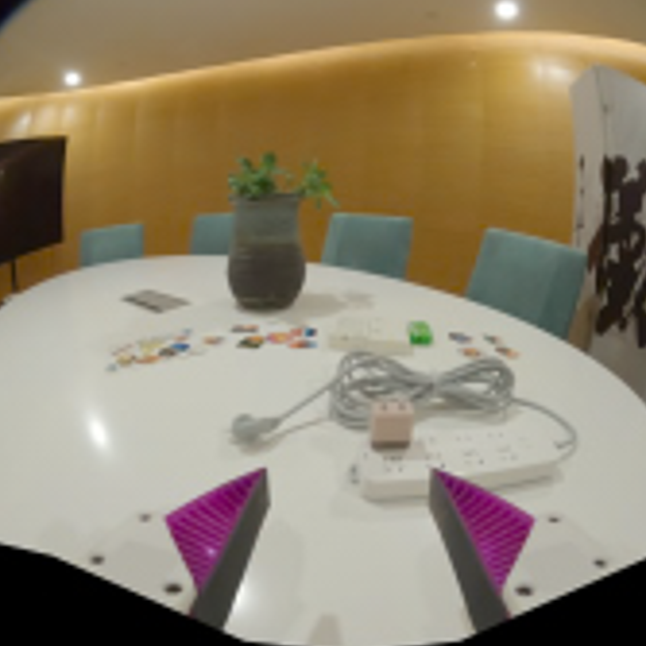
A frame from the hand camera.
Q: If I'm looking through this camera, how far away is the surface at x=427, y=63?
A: ~2.150 metres
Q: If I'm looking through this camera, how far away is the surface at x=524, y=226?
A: ~2.102 metres
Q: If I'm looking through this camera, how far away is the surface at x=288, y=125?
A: ~2.953 metres
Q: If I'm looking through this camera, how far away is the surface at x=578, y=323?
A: ~1.173 metres
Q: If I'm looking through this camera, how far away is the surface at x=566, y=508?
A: ~0.241 metres
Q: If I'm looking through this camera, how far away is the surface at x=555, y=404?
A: ~0.429 metres
